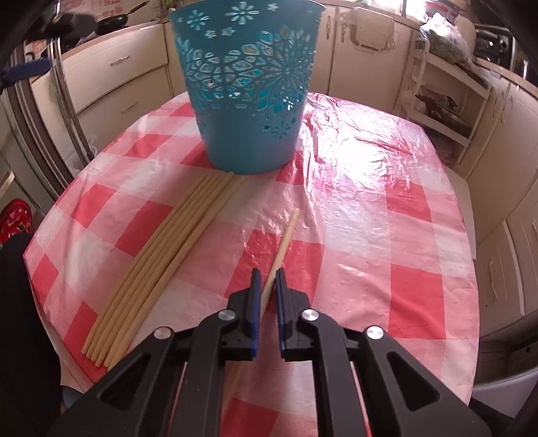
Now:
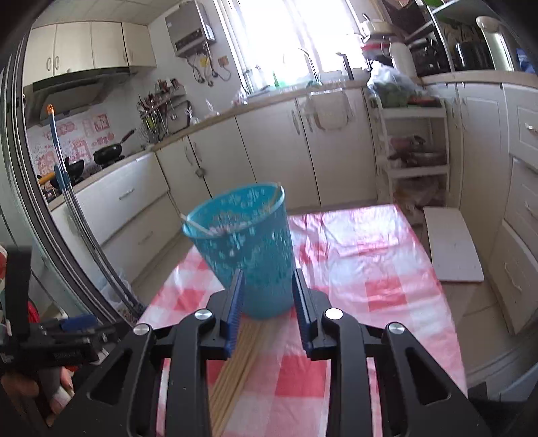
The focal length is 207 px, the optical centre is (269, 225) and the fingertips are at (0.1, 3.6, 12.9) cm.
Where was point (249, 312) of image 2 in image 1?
[217, 164]
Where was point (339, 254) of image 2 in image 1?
[353, 135]
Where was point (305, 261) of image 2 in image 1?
[309, 128]
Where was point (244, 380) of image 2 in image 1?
[181, 256]
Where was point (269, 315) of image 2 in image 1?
[245, 171]
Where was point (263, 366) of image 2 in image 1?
[216, 242]
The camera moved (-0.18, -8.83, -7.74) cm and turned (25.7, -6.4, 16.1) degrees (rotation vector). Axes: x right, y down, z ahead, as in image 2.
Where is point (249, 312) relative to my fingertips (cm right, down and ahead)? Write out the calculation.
In image 1: (217, 164)
Lens distortion: too large to triangulate
Depth by eye ≈ 27.4 cm
Right of the camera ≈ -2.8 cm
Down from the camera ≈ 12.4 cm
From the fingertips = (right, down, depth) - fingertips = (-2.8, 12.4, 27.4) - (0.1, 3.6, 12.9) = (-2.9, 8.8, 14.5) cm
Between the fingers? no
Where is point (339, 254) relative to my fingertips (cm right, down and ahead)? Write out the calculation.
In image 1: (353, 135)
Lens distortion: too large to triangulate
Depth by eye ≈ 34.4 cm
Right of the camera ≈ 12.3 cm
Down from the camera ≈ 5.2 cm
From the fingertips = (right, down, depth) - fingertips = (12.3, 5.2, 34.4) - (0.1, 3.6, 12.9) = (12.2, 1.6, 21.5) cm
Between the fingers? no
